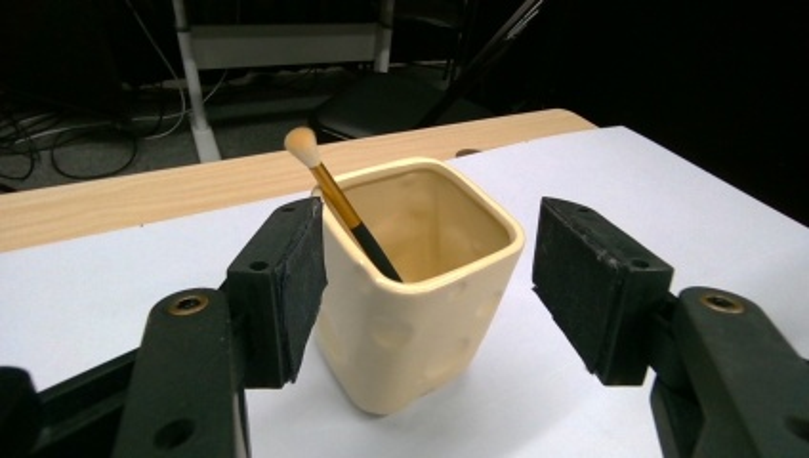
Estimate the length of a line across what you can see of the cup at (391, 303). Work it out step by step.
True size ≈ 13.4 cm
Opposite edges: (352, 399), (448, 166)
Size in the image = sqrt((448 - 352)^2 + (399 - 166)^2) = 252 px
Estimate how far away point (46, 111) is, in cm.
154.0
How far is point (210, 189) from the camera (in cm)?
38.8
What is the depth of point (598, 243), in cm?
8.5
